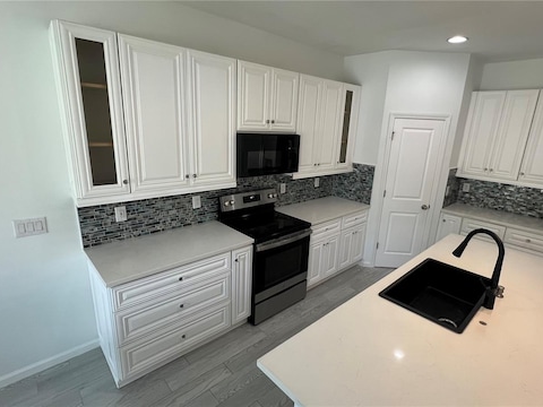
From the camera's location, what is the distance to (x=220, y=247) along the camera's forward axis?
2208mm

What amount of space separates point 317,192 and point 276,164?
1.19 m

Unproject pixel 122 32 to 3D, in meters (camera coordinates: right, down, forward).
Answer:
(-1.01, -1.17, 1.97)

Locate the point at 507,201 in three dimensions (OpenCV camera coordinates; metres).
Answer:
(2.90, -0.02, 3.34)

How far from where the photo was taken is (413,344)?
1.17 metres

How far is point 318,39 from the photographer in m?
2.83

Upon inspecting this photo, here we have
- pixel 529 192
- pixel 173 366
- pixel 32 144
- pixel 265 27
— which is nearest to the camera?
pixel 32 144

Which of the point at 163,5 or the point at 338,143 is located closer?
the point at 163,5

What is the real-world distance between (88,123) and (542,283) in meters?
2.98

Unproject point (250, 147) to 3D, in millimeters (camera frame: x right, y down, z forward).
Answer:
(-179, -497, 2510)

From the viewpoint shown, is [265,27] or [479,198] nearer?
[265,27]

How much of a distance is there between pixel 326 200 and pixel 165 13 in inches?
103

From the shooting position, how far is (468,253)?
2061 mm

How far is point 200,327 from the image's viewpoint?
2.26m

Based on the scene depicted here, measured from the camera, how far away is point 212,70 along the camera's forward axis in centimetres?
215

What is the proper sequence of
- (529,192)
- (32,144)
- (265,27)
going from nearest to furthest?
(32,144) < (265,27) < (529,192)

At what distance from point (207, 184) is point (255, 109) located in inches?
30.8

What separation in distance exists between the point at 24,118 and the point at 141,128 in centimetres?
65

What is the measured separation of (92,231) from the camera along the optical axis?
2.12 metres

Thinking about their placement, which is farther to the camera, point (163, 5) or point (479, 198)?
point (479, 198)

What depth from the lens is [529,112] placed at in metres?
2.89

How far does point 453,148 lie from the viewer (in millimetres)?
3190

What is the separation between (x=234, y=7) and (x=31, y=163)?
5.85ft
